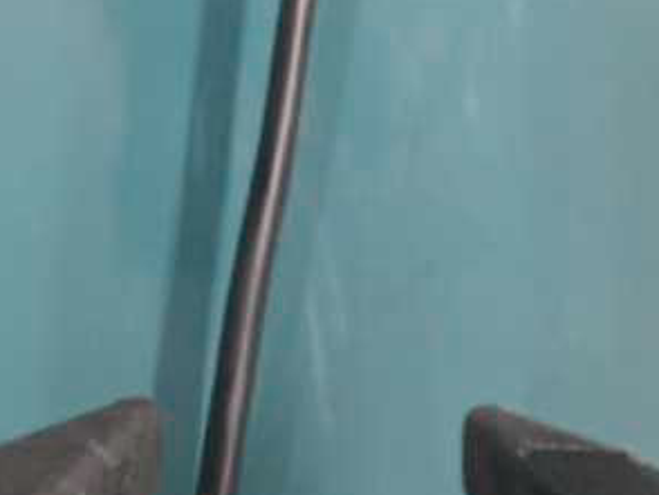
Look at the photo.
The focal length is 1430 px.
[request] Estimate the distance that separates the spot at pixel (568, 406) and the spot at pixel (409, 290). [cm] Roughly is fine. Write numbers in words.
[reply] Three centimetres.
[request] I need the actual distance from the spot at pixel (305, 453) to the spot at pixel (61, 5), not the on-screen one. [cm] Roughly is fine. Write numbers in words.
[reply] Nine centimetres.
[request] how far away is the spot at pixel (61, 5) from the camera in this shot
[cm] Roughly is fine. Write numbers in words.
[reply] Twenty-four centimetres.
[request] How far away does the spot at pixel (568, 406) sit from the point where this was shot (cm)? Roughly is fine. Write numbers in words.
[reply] Twenty-one centimetres.
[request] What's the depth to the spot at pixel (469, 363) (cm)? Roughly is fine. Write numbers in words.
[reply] Twenty-two centimetres.
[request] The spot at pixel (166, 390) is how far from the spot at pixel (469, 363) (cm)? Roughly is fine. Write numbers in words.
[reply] Five centimetres.
